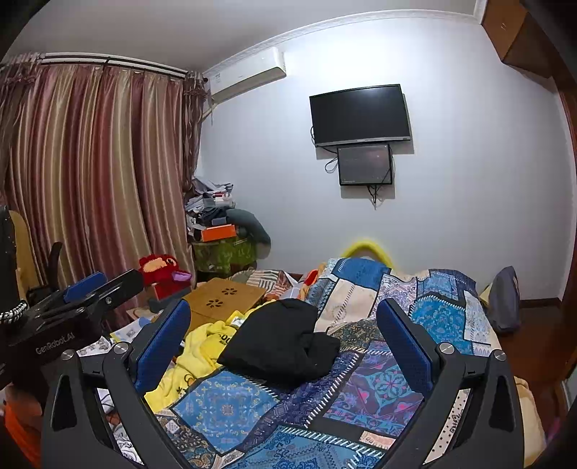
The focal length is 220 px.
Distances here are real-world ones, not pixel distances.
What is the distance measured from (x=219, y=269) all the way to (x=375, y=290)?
1.31m

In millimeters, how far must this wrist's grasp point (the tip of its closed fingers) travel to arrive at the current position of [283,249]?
1861

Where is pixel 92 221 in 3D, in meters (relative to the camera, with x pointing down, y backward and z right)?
(-0.133, -1.200, -1.384)

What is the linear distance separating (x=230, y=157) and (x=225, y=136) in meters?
0.25

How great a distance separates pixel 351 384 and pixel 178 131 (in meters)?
2.35

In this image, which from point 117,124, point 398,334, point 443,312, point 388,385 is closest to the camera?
point 398,334

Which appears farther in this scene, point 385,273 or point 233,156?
point 233,156

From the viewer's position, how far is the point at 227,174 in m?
2.12

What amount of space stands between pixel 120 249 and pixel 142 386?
1.73 meters

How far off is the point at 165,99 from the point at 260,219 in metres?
1.58

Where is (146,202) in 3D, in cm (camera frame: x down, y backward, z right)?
(-30.6, -159.4, -111.3)

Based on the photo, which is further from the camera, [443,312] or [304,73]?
[304,73]

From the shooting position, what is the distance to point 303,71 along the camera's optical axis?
59.26 inches

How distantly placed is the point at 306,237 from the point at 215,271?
2.673 feet

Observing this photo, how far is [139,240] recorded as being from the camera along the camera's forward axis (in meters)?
1.51

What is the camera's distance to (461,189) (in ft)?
3.76

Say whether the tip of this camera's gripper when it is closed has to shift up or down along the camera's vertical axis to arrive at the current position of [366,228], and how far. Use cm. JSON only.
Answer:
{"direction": "up", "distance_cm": 12.1}

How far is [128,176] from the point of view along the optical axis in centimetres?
144.2

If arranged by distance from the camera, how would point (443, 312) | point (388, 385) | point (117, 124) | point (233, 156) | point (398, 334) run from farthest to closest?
point (233, 156), point (117, 124), point (443, 312), point (388, 385), point (398, 334)

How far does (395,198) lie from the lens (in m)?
1.43

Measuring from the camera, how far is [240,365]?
46.4cm

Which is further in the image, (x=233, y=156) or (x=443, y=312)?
(x=233, y=156)

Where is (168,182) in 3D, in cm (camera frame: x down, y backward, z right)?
(-50.9, -175.3, -99.7)

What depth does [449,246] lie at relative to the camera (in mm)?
1277

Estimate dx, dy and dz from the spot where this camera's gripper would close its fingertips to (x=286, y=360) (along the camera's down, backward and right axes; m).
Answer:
(0.229, -0.306, 0.012)

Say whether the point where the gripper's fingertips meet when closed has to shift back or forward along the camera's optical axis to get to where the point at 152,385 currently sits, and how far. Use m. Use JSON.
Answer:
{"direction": "back", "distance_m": 0.061}

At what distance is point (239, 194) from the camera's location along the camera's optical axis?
82.61 inches
